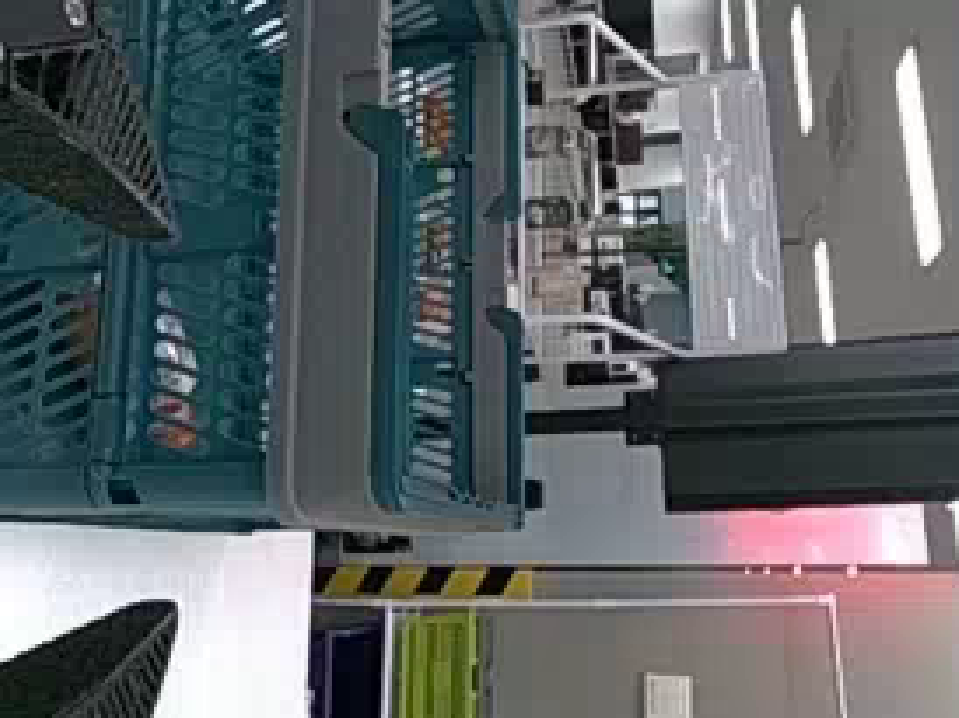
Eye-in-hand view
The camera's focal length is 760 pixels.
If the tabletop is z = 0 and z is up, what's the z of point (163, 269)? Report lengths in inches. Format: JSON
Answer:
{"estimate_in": 4.8}
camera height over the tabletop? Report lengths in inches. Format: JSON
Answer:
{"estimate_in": 13.8}
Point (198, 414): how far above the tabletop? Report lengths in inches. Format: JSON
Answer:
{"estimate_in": 5.6}
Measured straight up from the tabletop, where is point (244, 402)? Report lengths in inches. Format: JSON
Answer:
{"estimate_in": 6.5}
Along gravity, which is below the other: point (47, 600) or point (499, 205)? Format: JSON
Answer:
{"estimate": "point (47, 600)"}
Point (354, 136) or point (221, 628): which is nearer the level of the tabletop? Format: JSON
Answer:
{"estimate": "point (221, 628)"}
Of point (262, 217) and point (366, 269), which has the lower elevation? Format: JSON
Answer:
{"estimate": "point (262, 217)"}
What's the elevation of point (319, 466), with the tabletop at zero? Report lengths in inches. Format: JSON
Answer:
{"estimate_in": 8.4}
